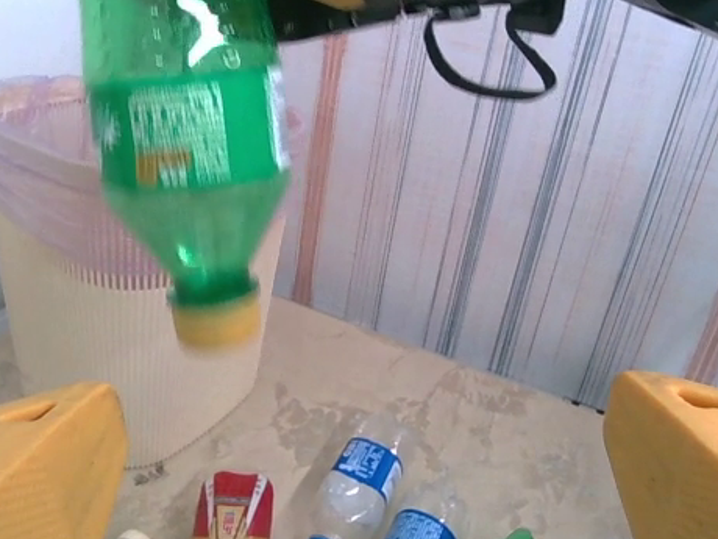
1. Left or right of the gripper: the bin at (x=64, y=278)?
left
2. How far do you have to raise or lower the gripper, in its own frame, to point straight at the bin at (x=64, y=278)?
down 7.9 inches
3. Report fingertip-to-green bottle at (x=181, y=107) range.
4.3 inches
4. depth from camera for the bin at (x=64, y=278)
18.3 inches
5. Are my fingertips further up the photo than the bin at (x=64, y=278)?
no
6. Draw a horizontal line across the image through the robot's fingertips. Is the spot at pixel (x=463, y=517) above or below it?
below
